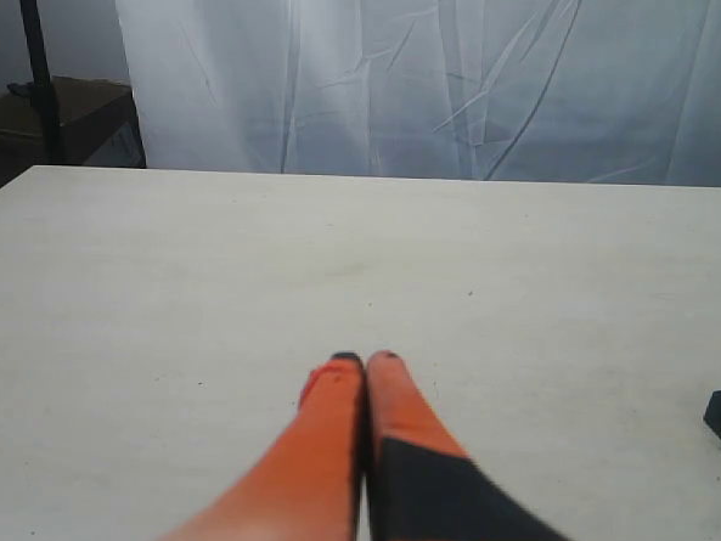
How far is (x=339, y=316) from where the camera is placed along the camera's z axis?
1.550 ft

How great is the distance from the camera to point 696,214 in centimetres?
63.8

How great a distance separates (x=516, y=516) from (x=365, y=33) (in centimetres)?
76.0

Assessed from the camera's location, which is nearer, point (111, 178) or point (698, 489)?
point (698, 489)

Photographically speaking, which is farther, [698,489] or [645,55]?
[645,55]

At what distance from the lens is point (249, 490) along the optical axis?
72 millimetres

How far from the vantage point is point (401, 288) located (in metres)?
0.507

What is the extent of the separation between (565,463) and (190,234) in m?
0.394

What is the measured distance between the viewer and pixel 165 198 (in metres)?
0.651

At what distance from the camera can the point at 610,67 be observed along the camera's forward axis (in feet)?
2.484

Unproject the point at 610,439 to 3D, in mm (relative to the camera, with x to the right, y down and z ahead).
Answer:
(151, 102, 372)

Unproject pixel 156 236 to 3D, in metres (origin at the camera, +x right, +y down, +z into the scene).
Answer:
(-0.197, -0.033, 0.579)

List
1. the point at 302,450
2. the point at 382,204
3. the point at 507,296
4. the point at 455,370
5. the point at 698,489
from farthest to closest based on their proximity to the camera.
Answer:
the point at 382,204, the point at 507,296, the point at 455,370, the point at 698,489, the point at 302,450

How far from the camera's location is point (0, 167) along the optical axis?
0.896 metres

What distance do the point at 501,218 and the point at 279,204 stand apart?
237 millimetres

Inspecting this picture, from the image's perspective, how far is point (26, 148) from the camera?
871mm

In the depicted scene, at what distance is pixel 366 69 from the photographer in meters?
0.778

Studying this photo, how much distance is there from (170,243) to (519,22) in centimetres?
50.3

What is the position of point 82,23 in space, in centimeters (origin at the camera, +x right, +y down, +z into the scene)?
(-42.6, -37.8, 90.6)

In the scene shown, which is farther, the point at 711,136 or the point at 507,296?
the point at 711,136

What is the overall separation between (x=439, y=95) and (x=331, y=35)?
16.2 centimetres

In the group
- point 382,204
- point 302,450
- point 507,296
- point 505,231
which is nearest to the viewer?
point 302,450

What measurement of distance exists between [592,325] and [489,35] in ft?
1.443
